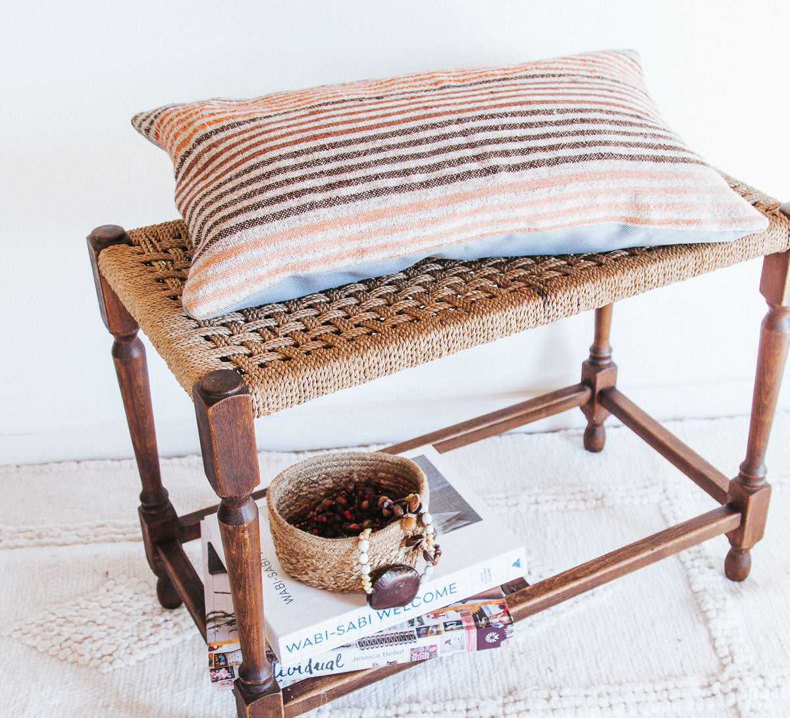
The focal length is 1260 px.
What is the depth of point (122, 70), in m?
1.36
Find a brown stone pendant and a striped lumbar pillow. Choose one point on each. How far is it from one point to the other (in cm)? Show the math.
Brown stone pendant: pixel (394, 587), depth ≈ 111.8 cm
Striped lumbar pillow: pixel (431, 174), depth ≈ 104.1 cm
Offset in the image plane ≈ 35.6 cm
Depth offset = 111.8 - 104.1 = 7.7 cm
Total distance = sqrt(offset in the image plane^2 + depth offset^2) = sqrt(35.6^2 + 7.7^2) = 36.4 cm
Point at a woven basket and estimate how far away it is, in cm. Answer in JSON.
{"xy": [322, 486], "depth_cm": 122.0}
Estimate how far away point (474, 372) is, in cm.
163.4
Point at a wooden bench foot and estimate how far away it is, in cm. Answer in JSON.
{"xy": [138, 414], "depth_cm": 124.6}
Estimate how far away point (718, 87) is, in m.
1.46
